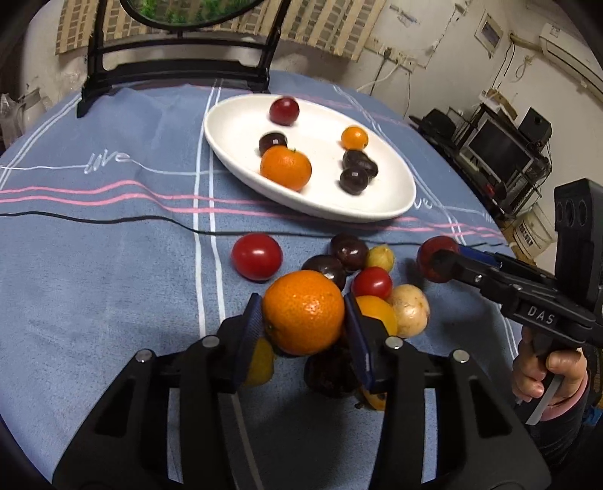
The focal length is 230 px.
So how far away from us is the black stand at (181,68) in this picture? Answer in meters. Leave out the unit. 0.290
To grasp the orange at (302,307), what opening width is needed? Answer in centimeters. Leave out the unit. 4.0
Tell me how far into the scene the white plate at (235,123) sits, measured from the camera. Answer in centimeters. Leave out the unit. 25.0
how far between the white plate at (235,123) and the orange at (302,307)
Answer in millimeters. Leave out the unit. 240
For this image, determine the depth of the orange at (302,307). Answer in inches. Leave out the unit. 4.1
